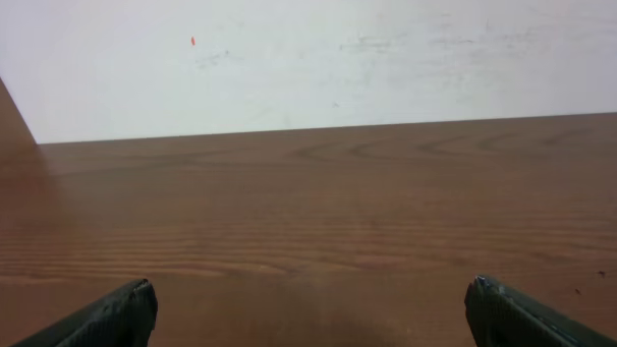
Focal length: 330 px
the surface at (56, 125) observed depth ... 0.631 m
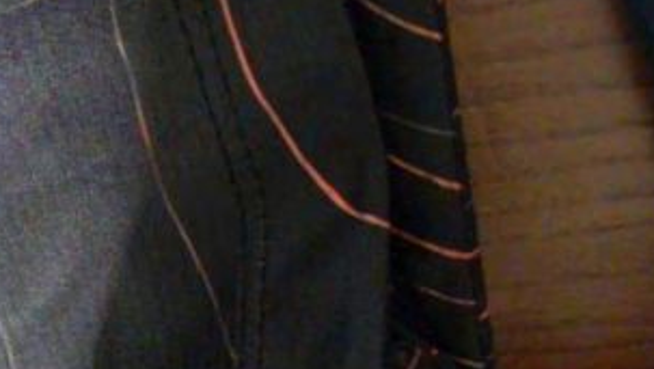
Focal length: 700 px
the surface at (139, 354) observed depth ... 0.096 m
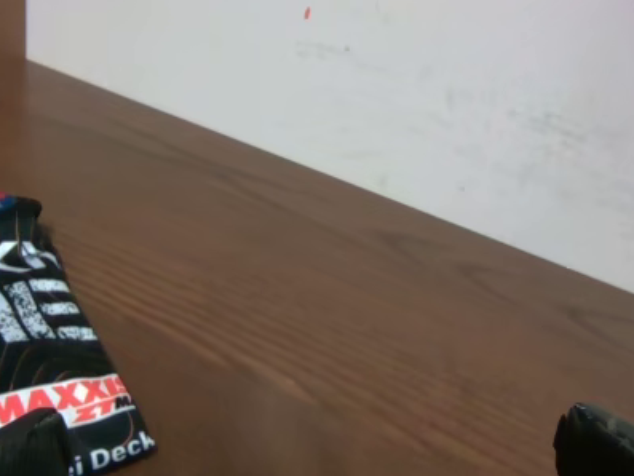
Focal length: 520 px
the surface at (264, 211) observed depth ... 0.513 m
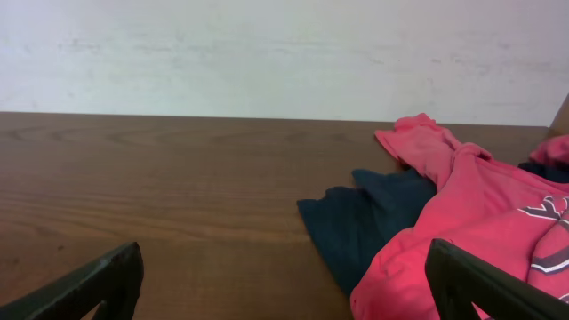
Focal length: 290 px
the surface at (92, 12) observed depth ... 0.521 m
